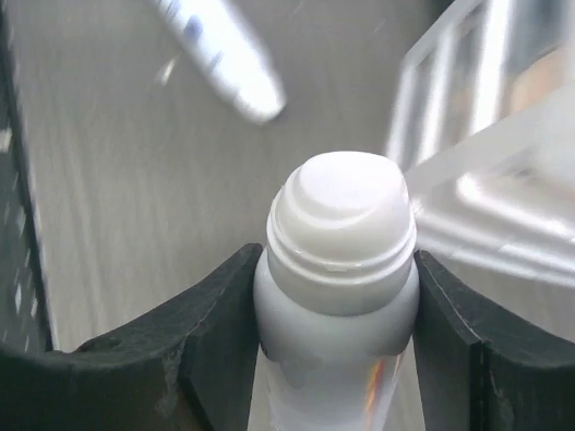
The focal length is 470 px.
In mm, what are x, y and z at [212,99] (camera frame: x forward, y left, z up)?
(369, 56, 89)

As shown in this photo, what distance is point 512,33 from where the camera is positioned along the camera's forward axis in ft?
0.821

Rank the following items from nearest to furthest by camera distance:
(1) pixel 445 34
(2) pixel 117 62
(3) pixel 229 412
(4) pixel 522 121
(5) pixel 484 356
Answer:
(5) pixel 484 356
(3) pixel 229 412
(4) pixel 522 121
(1) pixel 445 34
(2) pixel 117 62

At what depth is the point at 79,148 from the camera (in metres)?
0.346

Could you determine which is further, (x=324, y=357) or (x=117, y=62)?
(x=117, y=62)

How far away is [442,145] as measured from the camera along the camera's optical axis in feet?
0.967

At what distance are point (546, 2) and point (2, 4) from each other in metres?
0.357

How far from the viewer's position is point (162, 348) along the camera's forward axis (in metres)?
0.074

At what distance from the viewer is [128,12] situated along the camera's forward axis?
1.205 ft

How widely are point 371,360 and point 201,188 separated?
262 mm

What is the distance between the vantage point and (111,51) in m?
0.360

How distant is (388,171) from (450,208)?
0.685ft

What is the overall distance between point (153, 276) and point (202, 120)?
4.72 inches

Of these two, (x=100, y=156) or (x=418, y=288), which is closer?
(x=418, y=288)

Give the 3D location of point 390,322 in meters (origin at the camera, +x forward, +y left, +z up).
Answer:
(0.111, -0.025, -0.025)

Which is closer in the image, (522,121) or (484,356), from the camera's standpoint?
(484,356)

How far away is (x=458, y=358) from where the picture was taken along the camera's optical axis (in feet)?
0.258

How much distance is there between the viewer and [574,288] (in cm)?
40.4

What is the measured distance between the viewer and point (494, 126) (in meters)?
0.231

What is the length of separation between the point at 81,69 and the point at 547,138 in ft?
1.033

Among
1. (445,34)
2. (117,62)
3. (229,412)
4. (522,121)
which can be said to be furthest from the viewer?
(117,62)

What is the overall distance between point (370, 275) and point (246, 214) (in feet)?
0.866

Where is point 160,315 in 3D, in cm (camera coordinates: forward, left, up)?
(9.5, 2.4, -1.9)
